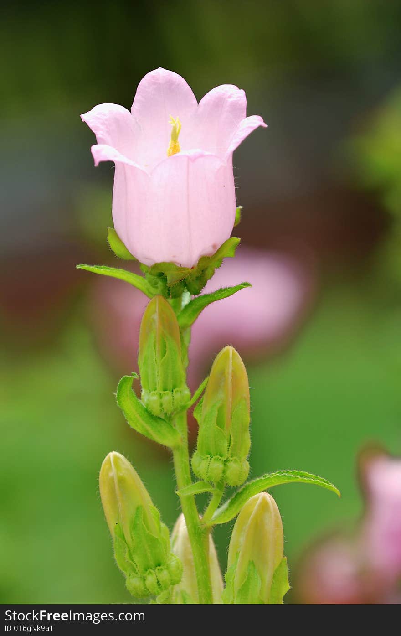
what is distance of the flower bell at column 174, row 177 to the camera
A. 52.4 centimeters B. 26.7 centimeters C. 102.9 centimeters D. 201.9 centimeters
B

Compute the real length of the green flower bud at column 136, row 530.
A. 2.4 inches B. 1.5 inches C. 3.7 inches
B

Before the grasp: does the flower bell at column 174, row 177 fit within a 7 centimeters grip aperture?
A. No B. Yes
B

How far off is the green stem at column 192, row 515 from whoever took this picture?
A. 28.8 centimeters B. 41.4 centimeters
A

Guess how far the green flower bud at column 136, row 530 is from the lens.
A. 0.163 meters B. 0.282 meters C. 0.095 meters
B

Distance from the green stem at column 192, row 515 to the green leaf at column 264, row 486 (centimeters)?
2.1 centimeters

